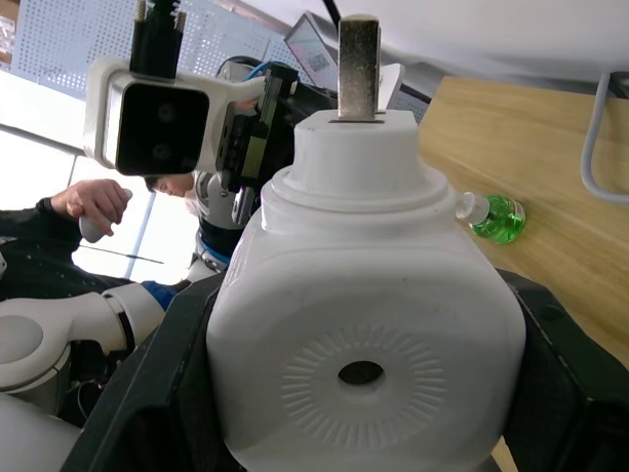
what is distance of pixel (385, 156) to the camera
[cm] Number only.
6.5
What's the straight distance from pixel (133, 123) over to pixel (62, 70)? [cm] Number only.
120.6
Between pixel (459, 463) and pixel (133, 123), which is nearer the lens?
pixel (459, 463)
